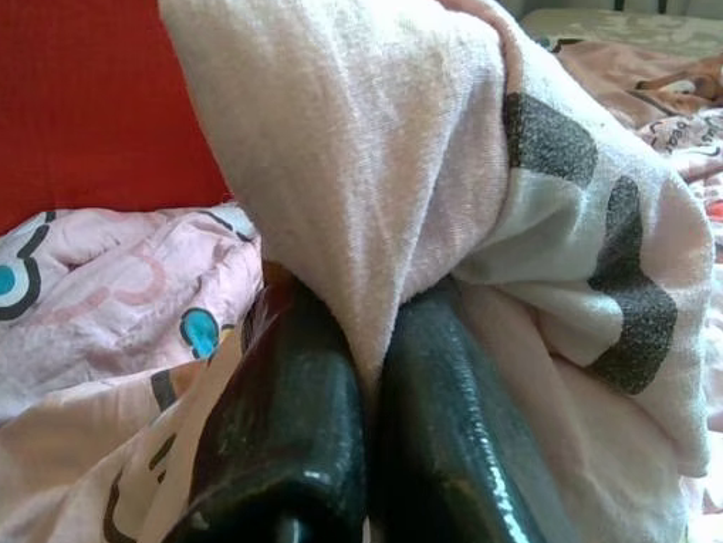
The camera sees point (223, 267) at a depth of 48.3 centimeters.
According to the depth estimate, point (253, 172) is 6.8 centimeters from the camera.
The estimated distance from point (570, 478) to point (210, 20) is 9.3 centimeters.
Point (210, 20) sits 6.5 centimeters from the camera.
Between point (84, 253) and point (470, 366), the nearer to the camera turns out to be point (470, 366).
